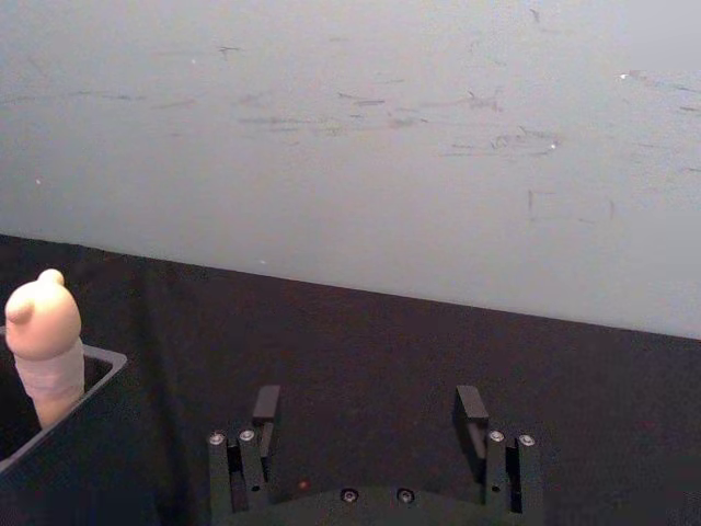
What is the depth value of pixel (549, 133)? (Unit: inches) Answer: About 13.2 inches.
Pixel (521, 129) and pixel (44, 114): which is further from the camera? Answer: Pixel (44, 114).
Is pixel (290, 240) more distant from the camera than 30 inches? Return a boolean. Answer: False
Tell me the distance from the viewpoint to pixel (461, 381). (Unit: inches) Answer: About 12.7 inches.
Work out how far pixel (461, 381) is from pixel (549, 133). (Unit: inches) Answer: About 8.0 inches.
camera to pixel (330, 21) distance pls
(Unit: inches) Answer: About 13.4 inches.
how far is pixel (654, 112) from pixel (290, 240) in real life
(Unit: inches) Answer: About 12.7 inches.
